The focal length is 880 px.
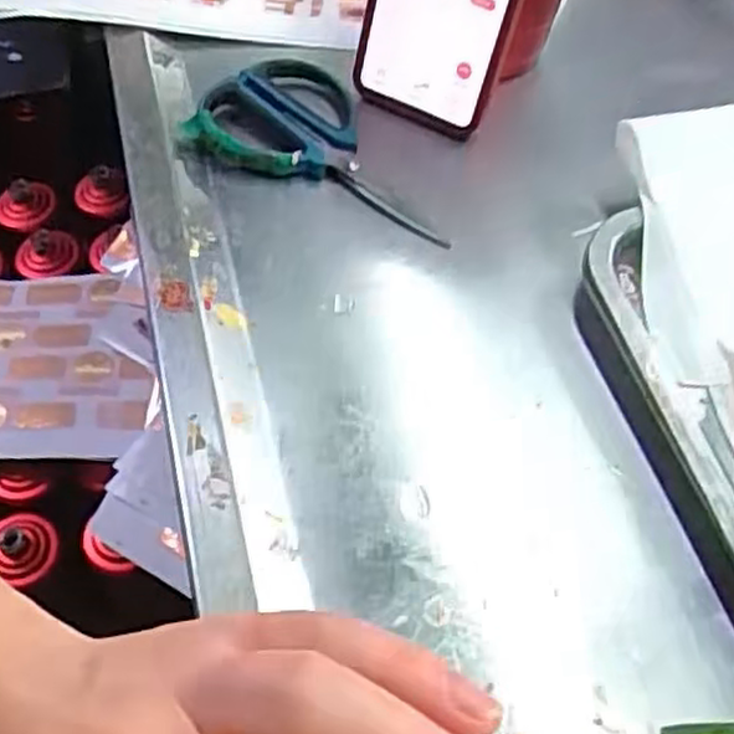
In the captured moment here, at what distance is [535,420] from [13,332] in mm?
675

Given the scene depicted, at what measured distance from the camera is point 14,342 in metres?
0.89

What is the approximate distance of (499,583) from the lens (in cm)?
35.1

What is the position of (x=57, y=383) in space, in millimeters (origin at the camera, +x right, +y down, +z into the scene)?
(-313, 16, 856)

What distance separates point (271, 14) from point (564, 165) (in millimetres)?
216

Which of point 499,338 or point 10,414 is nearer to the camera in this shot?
point 499,338

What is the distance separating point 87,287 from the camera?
930mm

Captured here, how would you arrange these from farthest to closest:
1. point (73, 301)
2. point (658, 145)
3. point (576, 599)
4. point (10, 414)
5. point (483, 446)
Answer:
point (73, 301), point (10, 414), point (658, 145), point (483, 446), point (576, 599)

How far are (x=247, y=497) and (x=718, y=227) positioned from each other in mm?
303

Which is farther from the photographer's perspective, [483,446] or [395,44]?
[395,44]

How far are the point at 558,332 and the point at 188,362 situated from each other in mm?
178

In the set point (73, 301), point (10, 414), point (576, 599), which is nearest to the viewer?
point (576, 599)

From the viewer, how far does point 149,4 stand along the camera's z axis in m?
0.56

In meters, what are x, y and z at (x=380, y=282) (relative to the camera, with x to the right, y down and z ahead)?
(0.006, -0.042, 0.441)

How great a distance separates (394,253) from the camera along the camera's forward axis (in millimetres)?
454

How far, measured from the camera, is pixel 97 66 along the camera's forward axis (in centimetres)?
112.7

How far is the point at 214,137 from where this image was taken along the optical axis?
0.49 m

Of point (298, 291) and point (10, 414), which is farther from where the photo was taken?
point (10, 414)

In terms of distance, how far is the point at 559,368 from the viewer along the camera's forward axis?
0.42 m

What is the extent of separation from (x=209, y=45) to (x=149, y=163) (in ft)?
0.40

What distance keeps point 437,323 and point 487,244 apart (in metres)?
0.07

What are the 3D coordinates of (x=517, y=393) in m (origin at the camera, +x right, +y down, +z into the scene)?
(0.067, 0.012, 0.409)

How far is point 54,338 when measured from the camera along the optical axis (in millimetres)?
903
